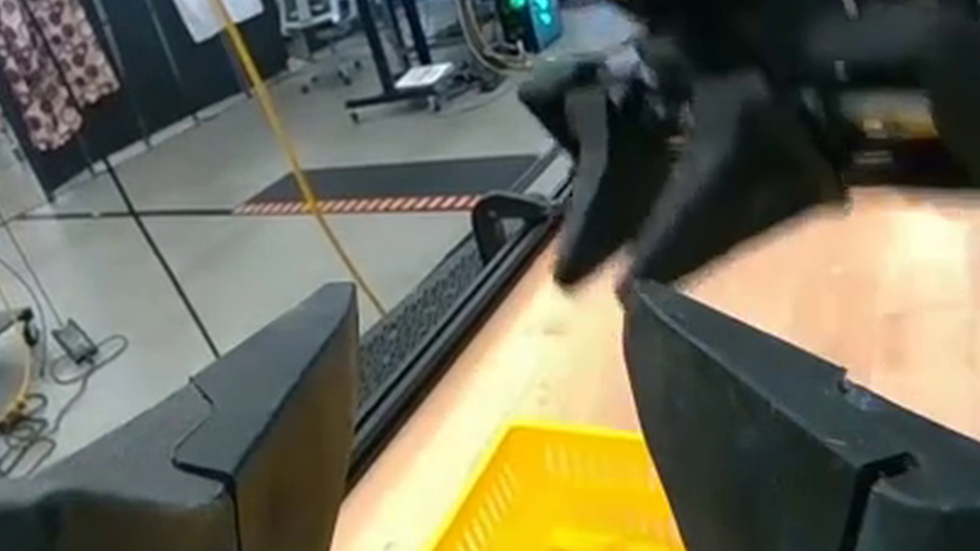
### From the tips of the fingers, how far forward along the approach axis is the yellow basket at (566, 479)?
20.4 cm

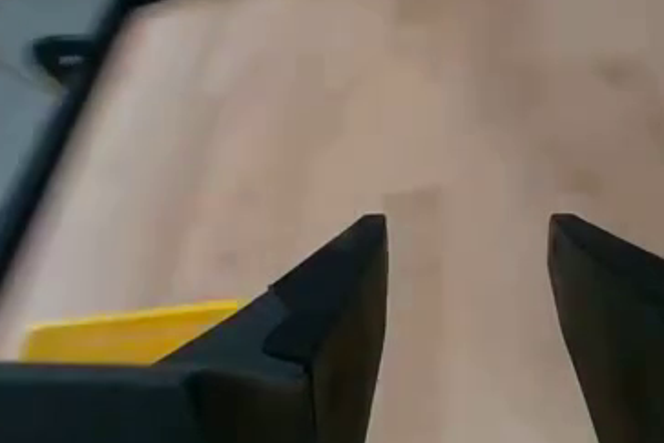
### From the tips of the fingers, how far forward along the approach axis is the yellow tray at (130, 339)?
17.5 cm

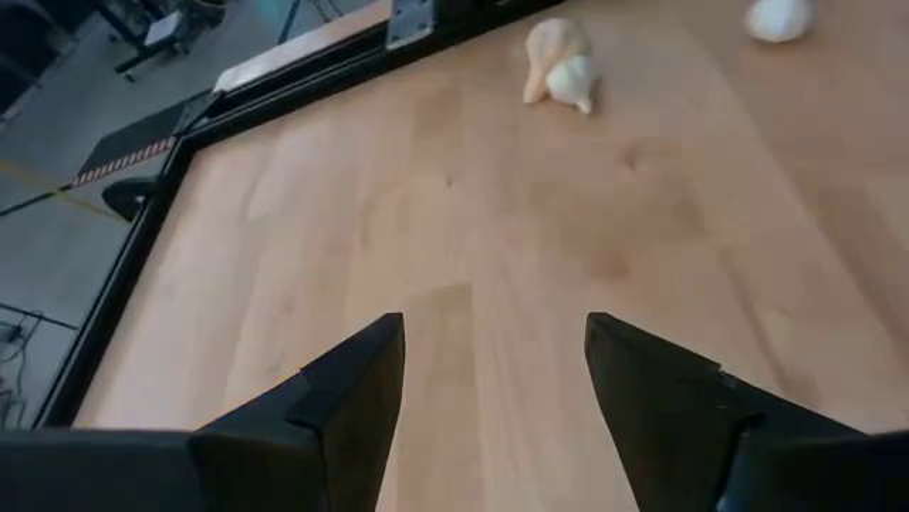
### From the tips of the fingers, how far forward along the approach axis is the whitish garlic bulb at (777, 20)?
23.2 cm

